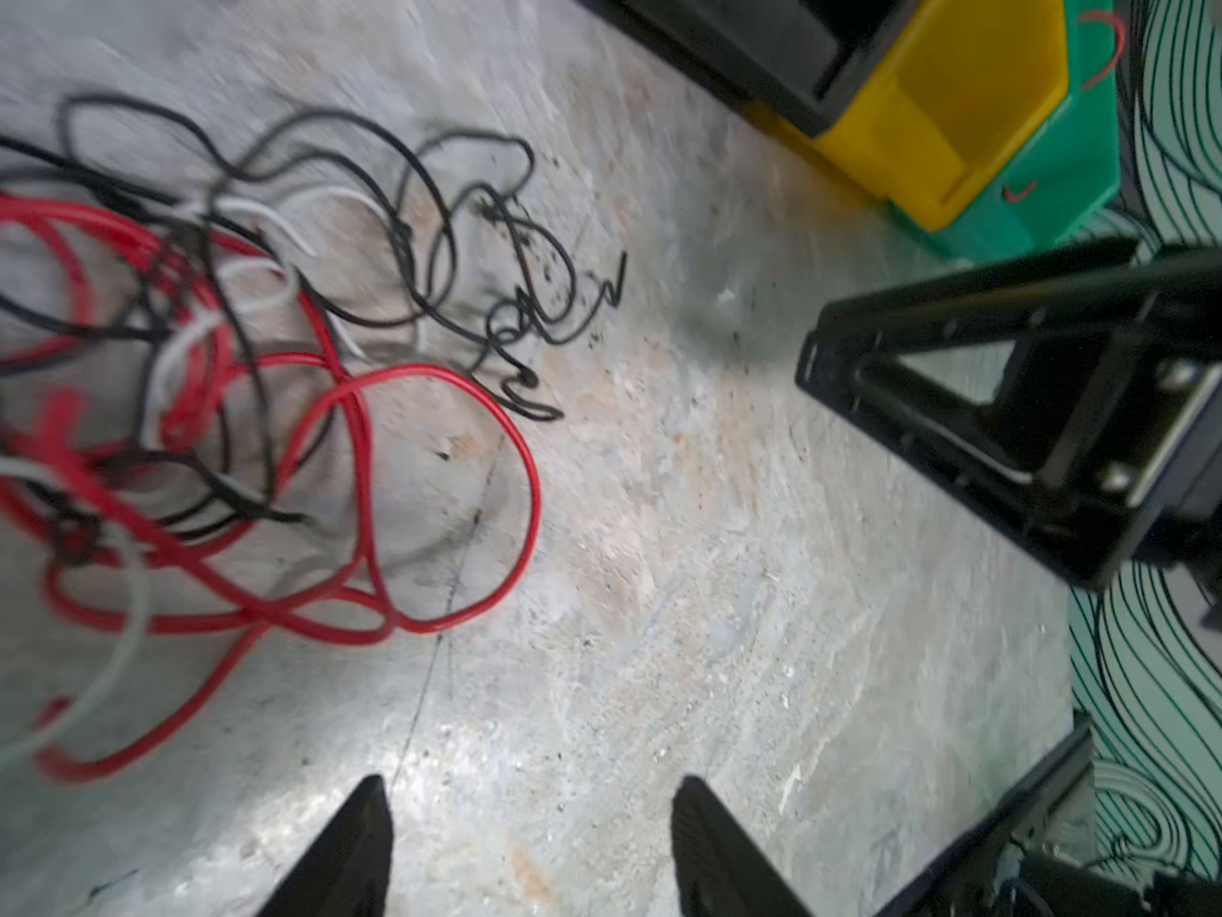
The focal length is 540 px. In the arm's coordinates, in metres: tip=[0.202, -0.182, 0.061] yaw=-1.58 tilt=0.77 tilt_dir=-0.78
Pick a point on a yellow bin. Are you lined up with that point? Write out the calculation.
Yellow bin: pixel (965, 88)
Where the gripper would land if lowered vertically: (402, 711)
Error right in the image: about 0.277 m
Error up in the image: about 0.252 m
Image right, in the arm's axes = (cos(yaw), sin(yaw)) = (cos(-1.58), sin(-1.58)) = (-0.009, -1.000)
Image up, in the arm's axes = (-sin(yaw), cos(yaw)) = (1.000, -0.009)
Move = error right * image right + error up * image up = 0.277 * (-0.009, -1.000) + 0.252 * (1.000, -0.009) = (0.250, -0.279) m
Goal = tip + move = (0.202, -0.182) + (0.250, -0.279) = (0.452, -0.461) m
Distance to move = sqrt(0.250^2 + (-0.279)^2) = 0.375 m
Lined up (within 0.02 m)? 0.375 >= 0.02, so no
